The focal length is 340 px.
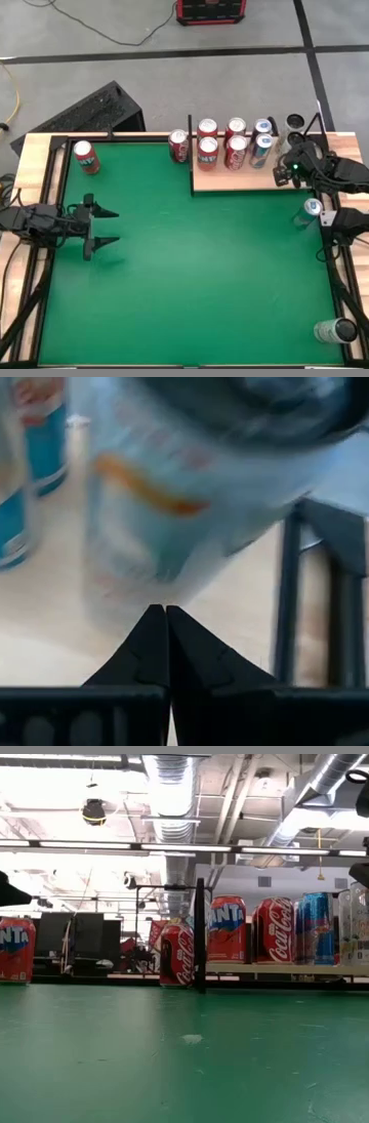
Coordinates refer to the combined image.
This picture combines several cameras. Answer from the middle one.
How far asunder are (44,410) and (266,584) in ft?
0.526

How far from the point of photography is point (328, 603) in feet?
0.934

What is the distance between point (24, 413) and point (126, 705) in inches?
5.83

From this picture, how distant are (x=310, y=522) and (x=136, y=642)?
24.2 cm

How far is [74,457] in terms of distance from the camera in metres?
0.221

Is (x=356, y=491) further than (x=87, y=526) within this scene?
Yes

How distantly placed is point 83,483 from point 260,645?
14.8cm

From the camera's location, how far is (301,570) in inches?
11.02

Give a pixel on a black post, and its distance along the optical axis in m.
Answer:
[293,581], 0.267 m

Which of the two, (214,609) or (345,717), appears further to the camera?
(214,609)

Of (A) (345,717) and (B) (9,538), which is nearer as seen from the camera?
(A) (345,717)

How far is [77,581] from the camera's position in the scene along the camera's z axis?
0.609 feet

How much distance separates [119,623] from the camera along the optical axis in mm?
183

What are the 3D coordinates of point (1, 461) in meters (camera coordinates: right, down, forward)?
(-0.066, -0.036, 0.112)

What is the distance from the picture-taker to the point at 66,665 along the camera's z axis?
16.7 centimetres

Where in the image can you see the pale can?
(129,581)

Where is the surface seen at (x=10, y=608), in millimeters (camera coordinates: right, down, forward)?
(-93, 25, 169)

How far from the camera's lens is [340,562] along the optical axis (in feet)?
0.940

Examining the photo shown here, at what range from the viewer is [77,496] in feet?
0.687
